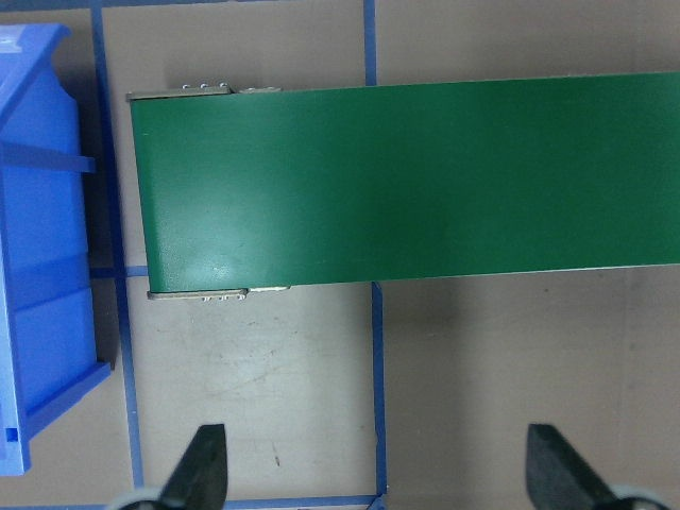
the surface at (231, 271) distance from viewpoint	15.3 inches
measured depth of the surface at (264, 476)	19.1 inches
the surface at (231, 271) to the surface at (210, 322) dist	4.0 inches
